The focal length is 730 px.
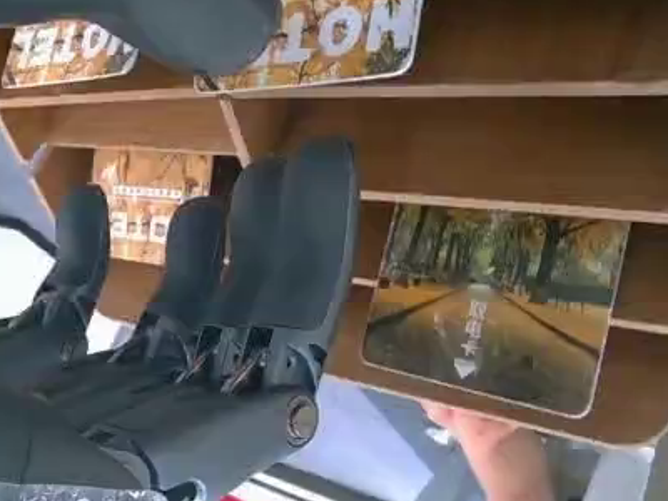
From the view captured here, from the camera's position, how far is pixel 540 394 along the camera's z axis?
16.4 cm

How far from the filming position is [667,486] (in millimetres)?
375

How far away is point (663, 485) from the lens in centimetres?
37.5

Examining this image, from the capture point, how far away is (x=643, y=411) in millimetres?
168

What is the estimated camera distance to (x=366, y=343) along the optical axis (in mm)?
187

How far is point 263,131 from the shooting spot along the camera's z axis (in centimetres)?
17.9

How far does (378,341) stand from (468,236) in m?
0.035

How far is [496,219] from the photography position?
179 mm

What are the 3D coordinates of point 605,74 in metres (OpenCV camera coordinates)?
(0.044, -0.029, 0.123)

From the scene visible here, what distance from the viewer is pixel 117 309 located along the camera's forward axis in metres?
0.242

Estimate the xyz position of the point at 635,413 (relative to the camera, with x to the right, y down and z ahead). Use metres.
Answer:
(0.067, 0.037, 0.169)

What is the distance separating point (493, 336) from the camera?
0.568 ft

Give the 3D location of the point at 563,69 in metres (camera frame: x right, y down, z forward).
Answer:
(0.038, -0.031, 0.126)
